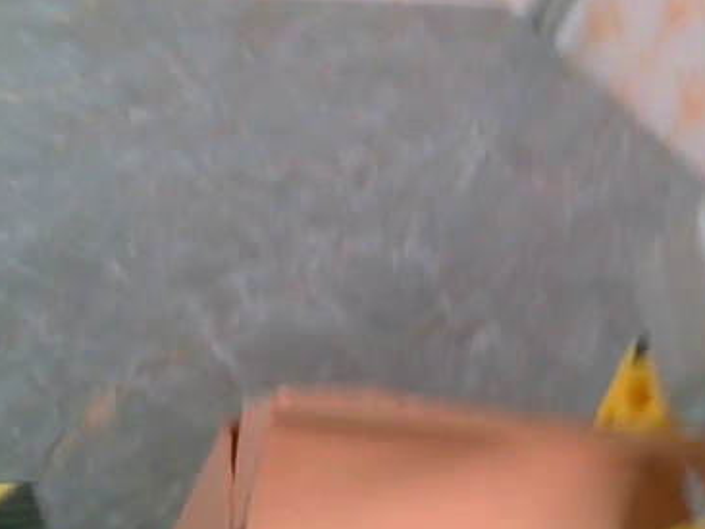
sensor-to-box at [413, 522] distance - 20.7 cm
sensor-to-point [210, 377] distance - 34.5 cm
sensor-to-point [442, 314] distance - 42.4 cm
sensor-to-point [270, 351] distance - 36.6 cm
